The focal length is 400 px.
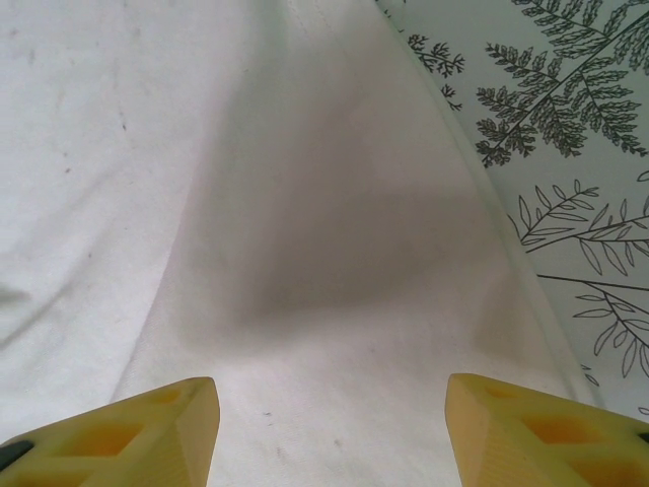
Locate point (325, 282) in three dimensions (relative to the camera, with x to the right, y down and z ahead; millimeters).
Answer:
(-1, 12, 121)

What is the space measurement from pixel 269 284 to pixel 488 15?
0.099 metres

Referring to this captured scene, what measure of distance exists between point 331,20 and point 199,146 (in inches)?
2.25

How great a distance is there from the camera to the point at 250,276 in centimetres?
12.7

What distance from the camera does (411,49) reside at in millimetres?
112

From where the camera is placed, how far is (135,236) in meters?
0.139

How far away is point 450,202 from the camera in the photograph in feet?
0.362

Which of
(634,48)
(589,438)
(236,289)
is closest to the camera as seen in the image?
(589,438)

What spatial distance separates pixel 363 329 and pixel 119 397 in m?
0.095

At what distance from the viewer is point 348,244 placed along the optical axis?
0.389 ft

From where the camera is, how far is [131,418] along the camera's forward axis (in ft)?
0.234

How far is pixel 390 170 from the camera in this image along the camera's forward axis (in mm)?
114

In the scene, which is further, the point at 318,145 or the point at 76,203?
the point at 76,203

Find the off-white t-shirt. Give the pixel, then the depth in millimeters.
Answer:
[305, 255], 122 millimeters

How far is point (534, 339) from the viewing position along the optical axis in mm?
105

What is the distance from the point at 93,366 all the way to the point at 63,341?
0.65 inches

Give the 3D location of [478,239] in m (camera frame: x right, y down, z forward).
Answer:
(0.041, -0.001, 0.109)

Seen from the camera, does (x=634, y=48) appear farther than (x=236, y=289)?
No
